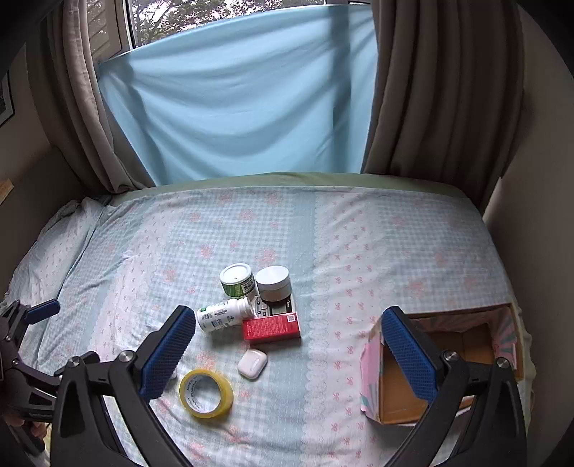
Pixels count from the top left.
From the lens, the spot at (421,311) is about 38.7 cm away.
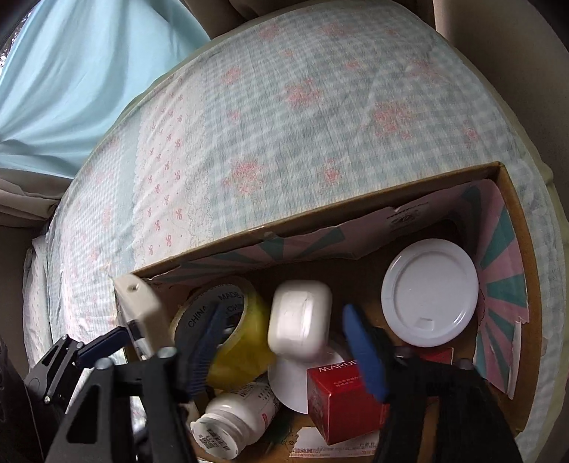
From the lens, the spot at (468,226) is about 12.8 cm away.
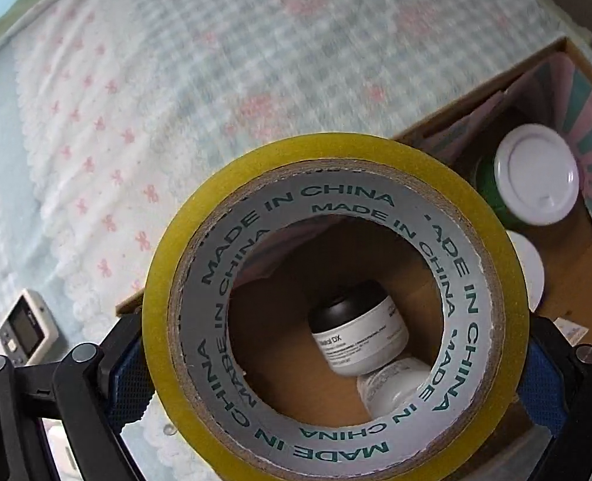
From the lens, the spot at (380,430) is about 9.3 cm away.
